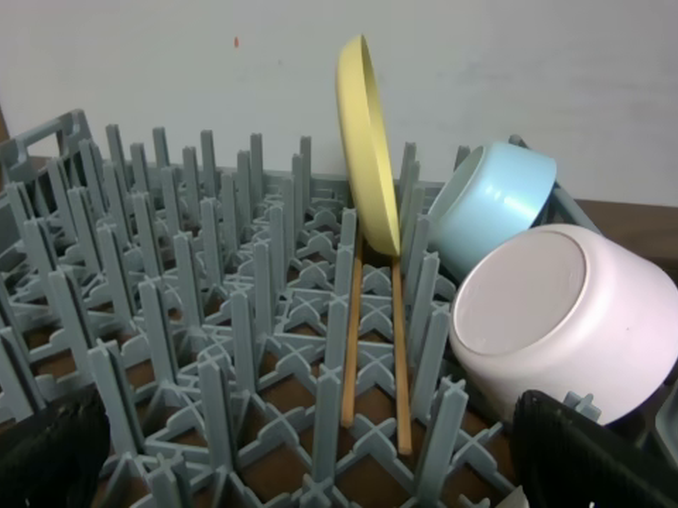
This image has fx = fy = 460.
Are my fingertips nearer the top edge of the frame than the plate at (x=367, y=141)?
No.

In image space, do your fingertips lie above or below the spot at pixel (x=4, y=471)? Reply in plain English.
In the frame, the fingertips are above the spot at pixel (x=4, y=471).

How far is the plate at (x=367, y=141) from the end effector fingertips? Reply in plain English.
The Euclidean distance from the gripper fingertips to the plate at (x=367, y=141) is 241 millimetres.

